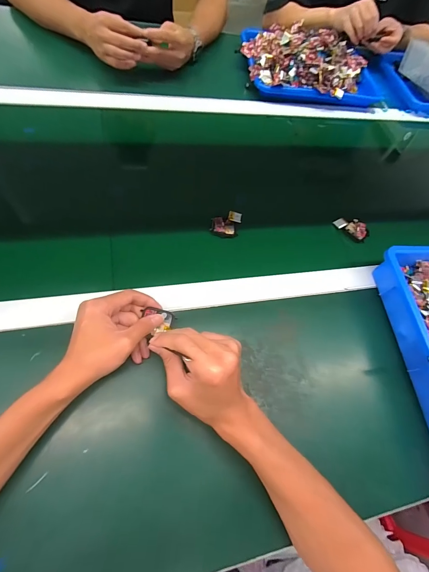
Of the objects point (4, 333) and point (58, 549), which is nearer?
point (58, 549)

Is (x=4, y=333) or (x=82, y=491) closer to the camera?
(x=82, y=491)

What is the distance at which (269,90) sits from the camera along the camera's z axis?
2.114 ft

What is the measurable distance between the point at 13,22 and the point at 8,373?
0.813 meters

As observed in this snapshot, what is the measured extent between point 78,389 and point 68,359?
0.035m

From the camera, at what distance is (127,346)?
325 mm

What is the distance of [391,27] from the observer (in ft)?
2.438

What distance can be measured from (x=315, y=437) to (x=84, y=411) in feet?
0.986

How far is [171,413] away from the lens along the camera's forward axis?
1.211 ft

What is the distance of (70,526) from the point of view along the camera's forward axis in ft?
0.993

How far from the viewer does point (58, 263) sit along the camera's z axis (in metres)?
0.660

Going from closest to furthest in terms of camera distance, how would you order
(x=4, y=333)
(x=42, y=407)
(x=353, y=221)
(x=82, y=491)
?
(x=42, y=407), (x=82, y=491), (x=4, y=333), (x=353, y=221)

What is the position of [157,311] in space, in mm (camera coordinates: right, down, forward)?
(-77, 34, 378)

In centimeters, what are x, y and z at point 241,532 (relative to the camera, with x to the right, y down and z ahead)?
(3.1, 28.4, 32.5)

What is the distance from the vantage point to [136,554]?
12.16 inches

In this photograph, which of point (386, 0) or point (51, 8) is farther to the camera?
point (386, 0)

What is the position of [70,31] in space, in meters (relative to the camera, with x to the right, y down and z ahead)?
(-0.296, -0.526, 0.583)

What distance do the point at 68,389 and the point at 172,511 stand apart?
0.190 metres

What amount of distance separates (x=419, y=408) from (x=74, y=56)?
102.2 cm

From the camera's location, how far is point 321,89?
25.40 inches

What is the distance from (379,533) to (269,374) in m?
0.627

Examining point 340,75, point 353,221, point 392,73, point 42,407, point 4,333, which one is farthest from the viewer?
point 392,73

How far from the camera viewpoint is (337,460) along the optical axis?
1.241 ft
